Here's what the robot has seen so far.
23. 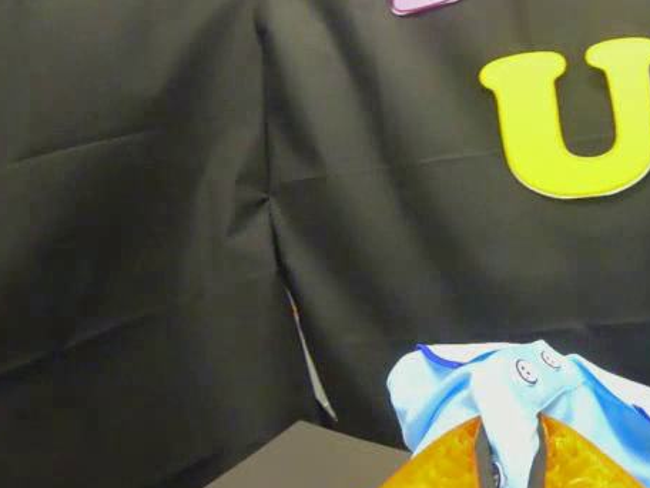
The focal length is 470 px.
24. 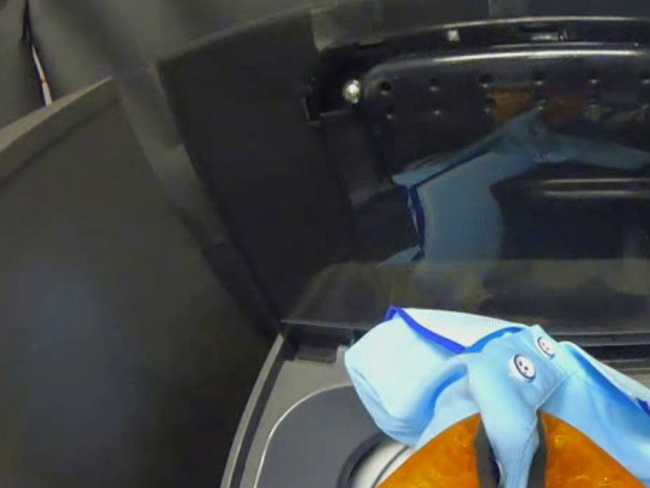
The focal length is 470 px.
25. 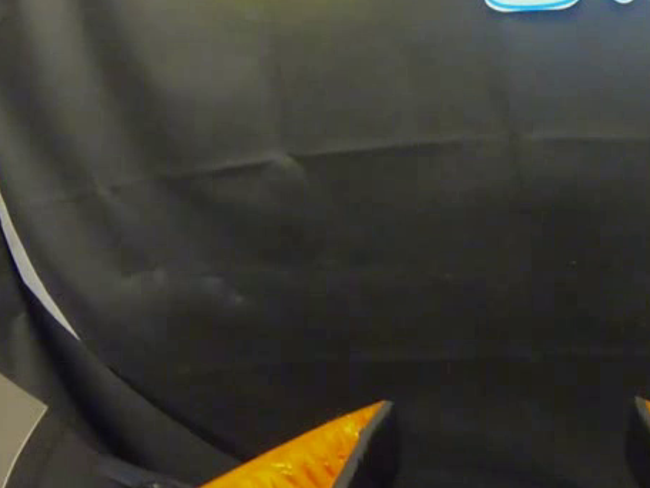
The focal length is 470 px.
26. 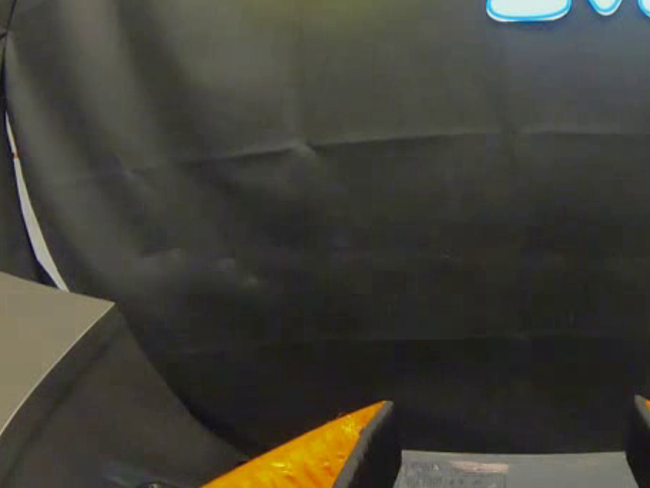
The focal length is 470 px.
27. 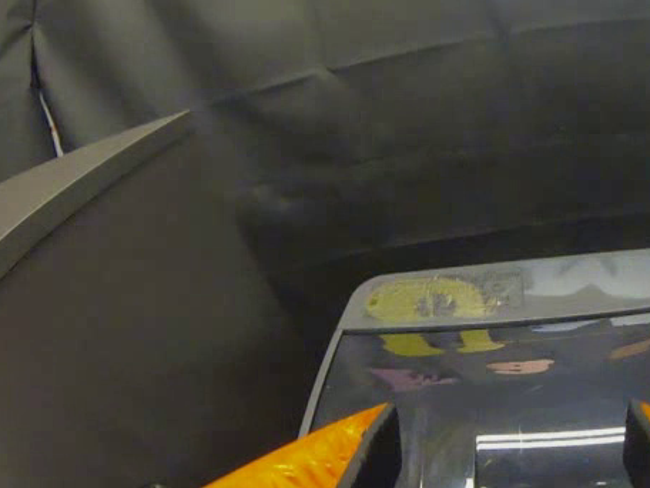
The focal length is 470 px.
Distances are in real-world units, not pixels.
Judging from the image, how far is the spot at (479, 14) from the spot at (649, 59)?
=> 28.0 cm
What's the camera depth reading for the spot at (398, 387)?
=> 34.1 cm
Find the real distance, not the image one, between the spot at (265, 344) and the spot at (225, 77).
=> 63.2 cm
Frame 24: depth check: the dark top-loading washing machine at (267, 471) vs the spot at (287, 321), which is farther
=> the spot at (287, 321)
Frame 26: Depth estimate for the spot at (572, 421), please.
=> 73.3 cm
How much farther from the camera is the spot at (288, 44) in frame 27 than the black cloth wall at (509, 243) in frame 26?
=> 12.1 cm
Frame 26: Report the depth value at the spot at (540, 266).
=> 62.7 cm
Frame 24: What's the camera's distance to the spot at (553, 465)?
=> 9.4 cm
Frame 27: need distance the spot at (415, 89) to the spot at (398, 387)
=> 56.5 cm
